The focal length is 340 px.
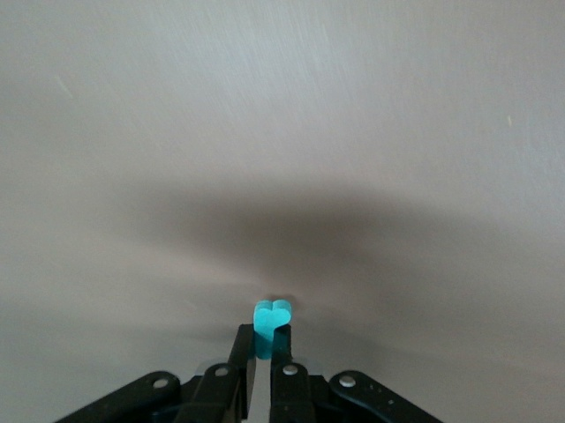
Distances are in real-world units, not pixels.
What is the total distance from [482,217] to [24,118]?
21.9 cm

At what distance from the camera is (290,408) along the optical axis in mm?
91

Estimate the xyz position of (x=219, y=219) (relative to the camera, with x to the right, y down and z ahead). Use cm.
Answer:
(-3.2, 0.2, 16.5)

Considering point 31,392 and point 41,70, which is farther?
point 31,392

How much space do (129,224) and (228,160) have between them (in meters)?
0.058

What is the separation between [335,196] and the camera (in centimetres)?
16.2

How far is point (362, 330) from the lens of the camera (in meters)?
0.177

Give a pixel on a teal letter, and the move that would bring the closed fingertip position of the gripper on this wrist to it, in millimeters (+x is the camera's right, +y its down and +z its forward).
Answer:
(274,320), offset (6, -16, -14)

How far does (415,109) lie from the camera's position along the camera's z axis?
0.501 ft

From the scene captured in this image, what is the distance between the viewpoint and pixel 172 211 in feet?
0.539

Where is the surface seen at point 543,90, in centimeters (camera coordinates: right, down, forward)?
(11.4, -5.5, 15.0)

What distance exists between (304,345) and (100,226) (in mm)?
119

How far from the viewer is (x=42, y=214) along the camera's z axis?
0.541ft

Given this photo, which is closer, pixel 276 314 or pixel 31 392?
pixel 276 314

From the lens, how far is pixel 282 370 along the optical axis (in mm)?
117

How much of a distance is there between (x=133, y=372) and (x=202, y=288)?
6.4 cm

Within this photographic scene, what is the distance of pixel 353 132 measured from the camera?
0.155 metres
